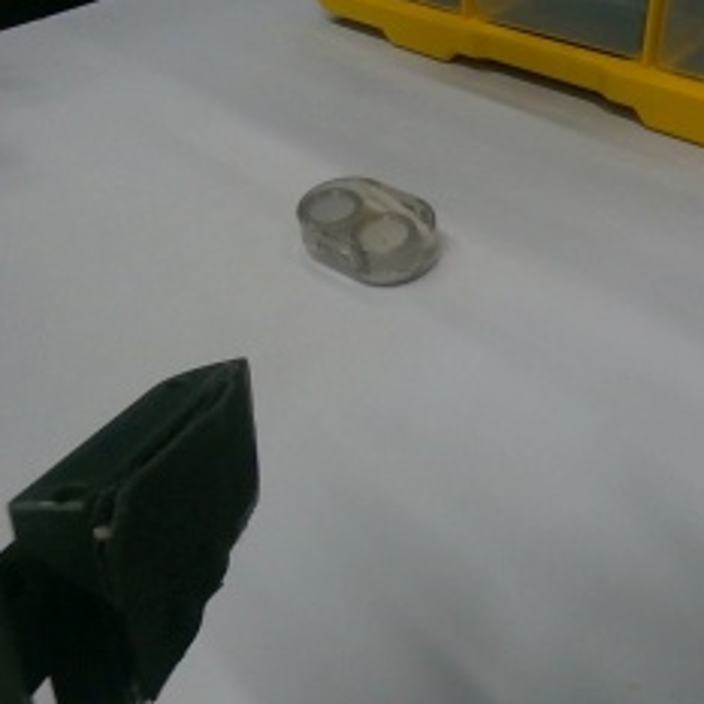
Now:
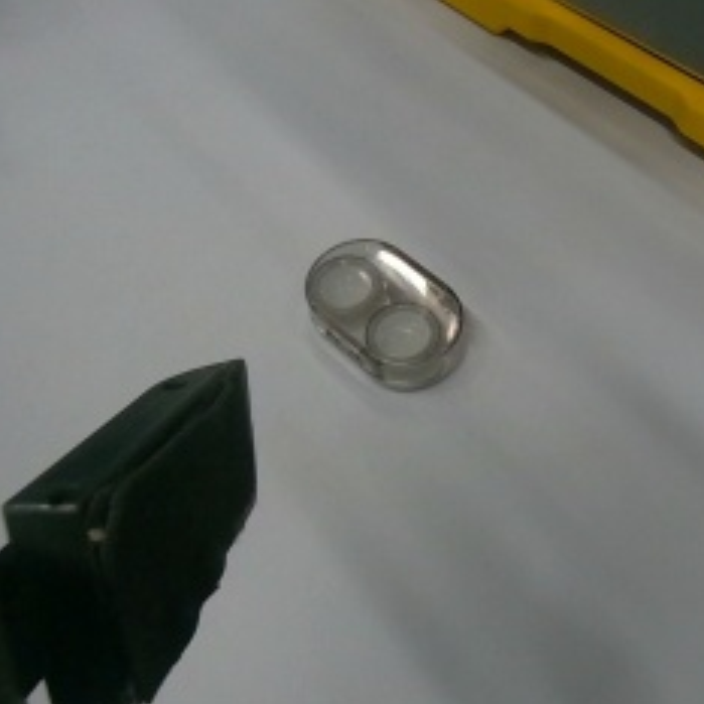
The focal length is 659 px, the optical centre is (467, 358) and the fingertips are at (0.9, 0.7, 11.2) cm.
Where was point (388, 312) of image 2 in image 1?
[369, 222]
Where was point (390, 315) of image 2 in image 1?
[372, 224]
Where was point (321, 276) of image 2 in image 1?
[311, 203]
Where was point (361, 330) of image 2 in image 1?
[347, 236]
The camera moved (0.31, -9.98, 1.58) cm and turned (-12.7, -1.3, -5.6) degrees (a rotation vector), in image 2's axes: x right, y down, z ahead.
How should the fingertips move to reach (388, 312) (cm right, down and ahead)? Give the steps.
In image 1: (369, 222)
Lens distortion: small
Corrected for the turn = (369, 222) rotated by (12.7, 1.3, 5.6) degrees = (400, 51)
Parallax in y = 51 - 312 = -261 px
Pixels from centre = 51 - 358 = -307 px
Depth = (focal length * move down - pixels from centre * move ahead) / parallax = (659 * (-9.98) - (-307) * 1.58) / (-261) = (-6576.82 - (-485.06)) / (-261) = -6091.76 / (-261) = 23.3 cm
Right of the camera = (x - centre x) * depth / focal length = (388 - 467) * 23.3 / 659 = -2.8 cm
Down from the camera = (y - centre y) * depth / focal length = (312 - 358) * 23.3 / 659 = -1.6 cm
Offset = (right, down, depth) - fingertips = (-2.8, -1.6, 23.3) - (0.9, 0.7, 11.2) = (-3.7, -2.3, 12.1) cm
Between the fingers? no
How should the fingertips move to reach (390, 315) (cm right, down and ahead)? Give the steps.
In image 1: (372, 224)
Lens distortion: small
Corrected for the turn = (372, 224) rotated by (12.7, 1.3, 5.6) degrees = (403, 54)
Parallax in y = 54 - 315 = -261 px
Pixels from centre = 54 - 358 = -304 px
Depth = (focal length * move down - pixels from centre * move ahead) / parallax = (659 * (-9.98) - (-304) * 1.58) / (-261) = (-6576.82 - (-480.32)) / (-261) = -6096.5 / (-261) = 23.4 cm
Right of the camera = (x - centre x) * depth / focal length = (390 - 467) * 23.4 / 659 = -2.7 cm
Down from the camera = (y - centre y) * depth / focal length = (315 - 358) * 23.4 / 659 = -1.5 cm
Offset = (right, down, depth) - fingertips = (-2.7, -1.5, 23.4) - (0.9, 0.7, 11.2) = (-3.6, -2.2, 12.2) cm
Between the fingers? no
